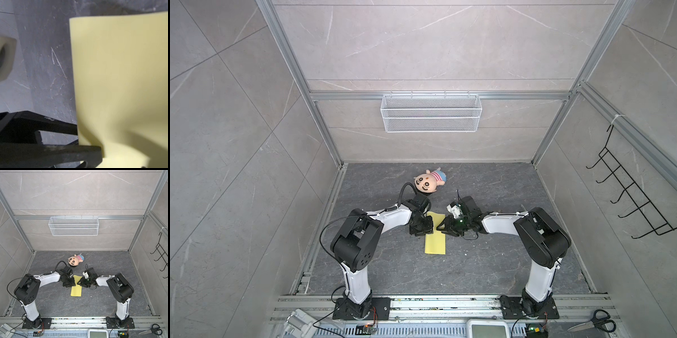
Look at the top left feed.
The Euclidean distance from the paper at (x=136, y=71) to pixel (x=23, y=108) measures 65 centimetres.
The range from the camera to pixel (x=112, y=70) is 9 centimetres.
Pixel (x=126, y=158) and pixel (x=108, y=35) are 9 centimetres apart.
